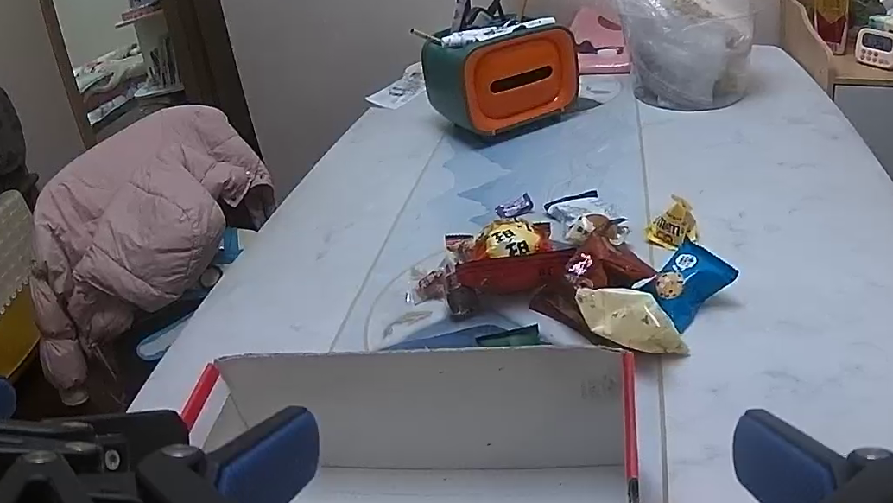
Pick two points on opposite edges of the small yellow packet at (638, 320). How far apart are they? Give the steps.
Actual size ≈ 7.9 cm
Opposite edges: (578, 309), (676, 328)
Size in the image = √((676 - 578)² + (328 - 309)²) = 100 px
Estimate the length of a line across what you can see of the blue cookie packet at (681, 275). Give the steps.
Actual size ≈ 4.8 cm
Opposite edges: (667, 262), (707, 300)
Size in the image = √((707 - 667)² + (300 - 262)²) = 55 px
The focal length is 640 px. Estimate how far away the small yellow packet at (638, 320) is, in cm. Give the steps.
Distance from the camera = focal length · actual size / size in the image = 640 · 7.9 / 100 = 50.6 cm
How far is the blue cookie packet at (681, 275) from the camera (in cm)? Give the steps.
Distance from the camera = focal length · actual size / size in the image = 640 · 4.8 / 55 = 55.9 cm
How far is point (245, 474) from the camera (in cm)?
9.8
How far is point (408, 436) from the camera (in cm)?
42.5
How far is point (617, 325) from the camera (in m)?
0.497
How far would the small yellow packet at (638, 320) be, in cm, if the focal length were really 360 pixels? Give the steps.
Distance from the camera = focal length · actual size / size in the image = 360 · 7.9 / 100 = 28.4 cm
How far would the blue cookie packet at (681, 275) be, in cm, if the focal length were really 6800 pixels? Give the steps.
Distance from the camera = focal length · actual size / size in the image = 6800 · 4.8 / 55 = 593.5 cm
